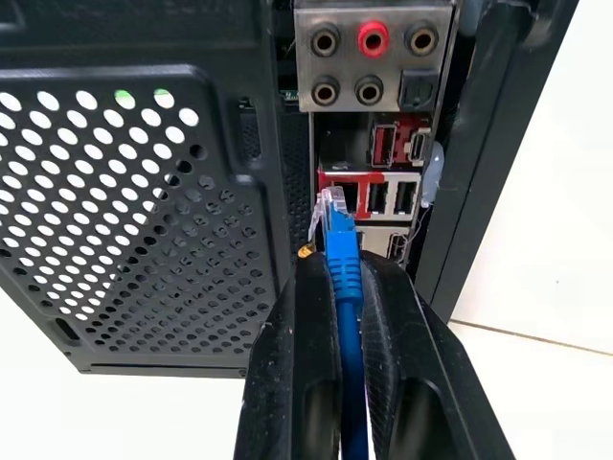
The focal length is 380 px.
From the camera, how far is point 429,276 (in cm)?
14.7

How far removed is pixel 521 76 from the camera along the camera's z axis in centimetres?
9.6

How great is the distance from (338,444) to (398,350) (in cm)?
1.8

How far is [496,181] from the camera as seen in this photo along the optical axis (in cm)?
11.7

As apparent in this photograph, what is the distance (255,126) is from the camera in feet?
0.358

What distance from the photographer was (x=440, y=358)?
63 millimetres

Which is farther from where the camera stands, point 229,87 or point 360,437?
point 229,87

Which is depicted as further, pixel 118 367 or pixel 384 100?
pixel 118 367

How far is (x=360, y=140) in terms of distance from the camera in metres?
0.118

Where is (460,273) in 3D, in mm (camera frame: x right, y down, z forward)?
(61, 17, 145)

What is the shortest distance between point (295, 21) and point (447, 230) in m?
0.084

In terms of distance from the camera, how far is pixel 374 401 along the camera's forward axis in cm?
6.8

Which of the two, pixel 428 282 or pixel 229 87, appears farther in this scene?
pixel 428 282

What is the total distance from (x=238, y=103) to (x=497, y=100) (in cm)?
7.0

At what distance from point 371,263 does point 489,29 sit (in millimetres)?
65

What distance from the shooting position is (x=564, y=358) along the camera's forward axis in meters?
0.202

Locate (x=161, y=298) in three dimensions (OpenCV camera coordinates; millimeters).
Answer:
(-59, 29, 160)
